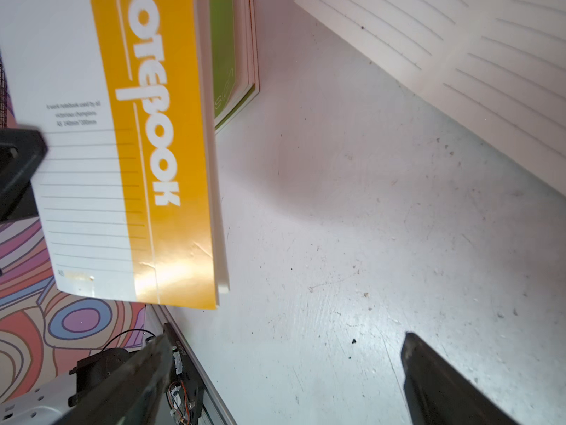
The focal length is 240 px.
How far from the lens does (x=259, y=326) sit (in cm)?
27.8

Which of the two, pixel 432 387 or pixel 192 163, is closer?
pixel 432 387

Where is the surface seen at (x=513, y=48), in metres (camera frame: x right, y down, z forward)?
(0.122, -0.080, 0.122)

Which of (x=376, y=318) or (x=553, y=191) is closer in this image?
(x=553, y=191)

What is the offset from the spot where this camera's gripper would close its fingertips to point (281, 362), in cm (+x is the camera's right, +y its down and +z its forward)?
(-0.4, 9.4, 15.0)

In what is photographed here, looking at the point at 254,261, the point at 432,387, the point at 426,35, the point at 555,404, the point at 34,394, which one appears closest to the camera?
the point at 432,387

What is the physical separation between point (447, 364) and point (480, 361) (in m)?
0.08

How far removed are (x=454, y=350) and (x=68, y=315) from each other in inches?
30.70

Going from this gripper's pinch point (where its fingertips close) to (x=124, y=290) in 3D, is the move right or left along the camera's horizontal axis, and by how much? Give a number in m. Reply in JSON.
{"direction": "left", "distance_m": 0.115}

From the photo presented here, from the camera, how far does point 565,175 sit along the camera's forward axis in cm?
10.6

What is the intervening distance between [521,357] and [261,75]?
0.33m

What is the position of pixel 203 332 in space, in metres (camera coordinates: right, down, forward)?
(-0.128, 0.182, 0.390)

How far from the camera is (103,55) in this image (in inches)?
5.52

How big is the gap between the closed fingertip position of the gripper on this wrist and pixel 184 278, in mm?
93

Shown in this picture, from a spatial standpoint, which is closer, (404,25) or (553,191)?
(553,191)

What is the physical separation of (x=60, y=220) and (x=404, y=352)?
22.8 centimetres

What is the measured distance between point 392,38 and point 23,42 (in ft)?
0.80

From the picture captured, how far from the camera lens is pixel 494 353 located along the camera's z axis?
122 millimetres

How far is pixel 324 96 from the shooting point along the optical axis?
0.718 ft

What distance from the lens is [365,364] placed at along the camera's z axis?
0.577ft

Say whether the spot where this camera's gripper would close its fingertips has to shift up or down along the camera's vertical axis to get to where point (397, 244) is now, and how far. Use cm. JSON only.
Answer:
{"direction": "up", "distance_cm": 3.0}

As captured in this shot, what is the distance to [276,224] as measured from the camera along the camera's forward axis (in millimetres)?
263

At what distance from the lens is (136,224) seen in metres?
0.16

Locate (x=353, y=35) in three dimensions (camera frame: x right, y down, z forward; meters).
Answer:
(0.055, -0.127, 0.182)

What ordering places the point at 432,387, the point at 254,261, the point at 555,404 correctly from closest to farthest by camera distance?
the point at 432,387, the point at 555,404, the point at 254,261

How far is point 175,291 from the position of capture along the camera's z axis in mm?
161

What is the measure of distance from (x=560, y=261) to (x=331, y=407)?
0.18 m
